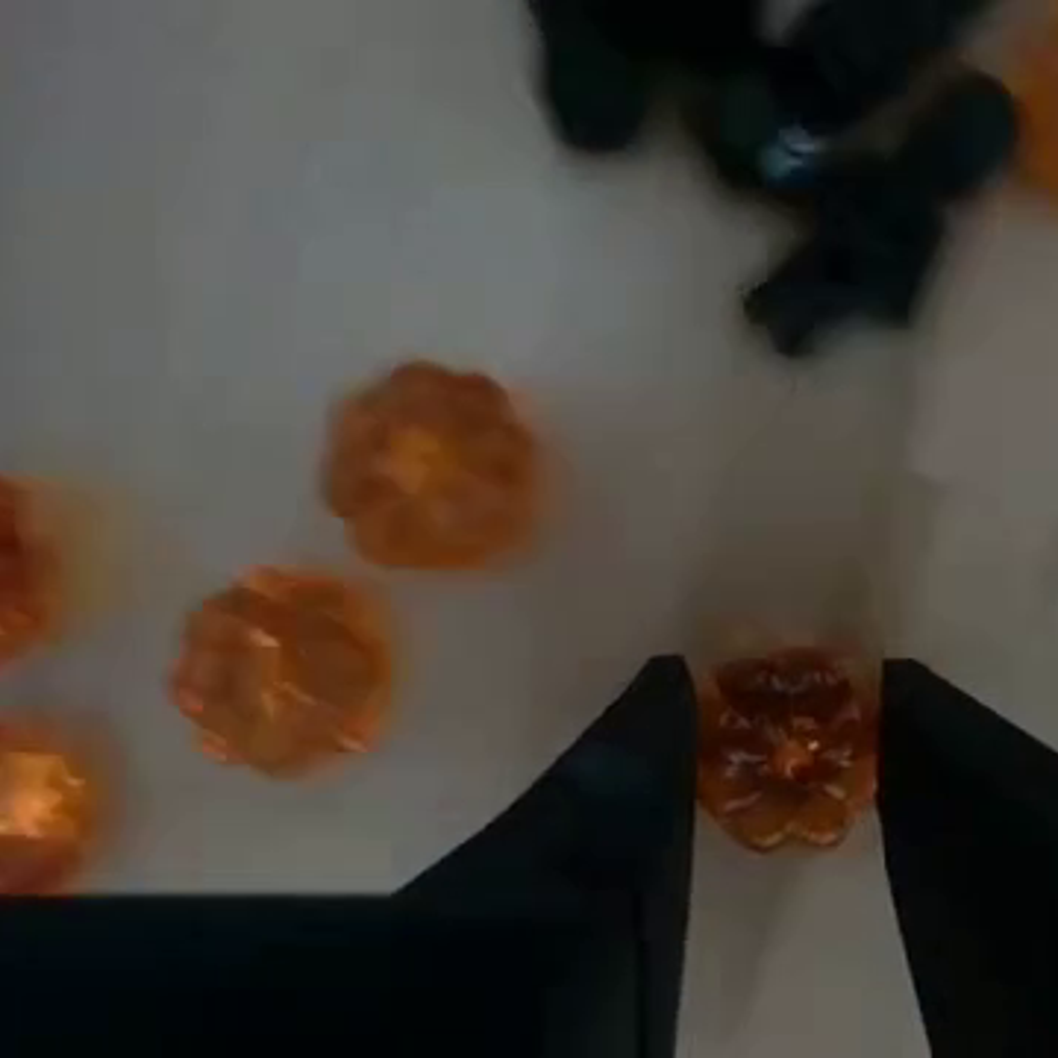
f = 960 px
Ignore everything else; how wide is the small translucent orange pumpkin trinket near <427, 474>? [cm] 2.5 centimetres
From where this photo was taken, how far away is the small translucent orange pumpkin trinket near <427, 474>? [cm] 10.7 centimetres
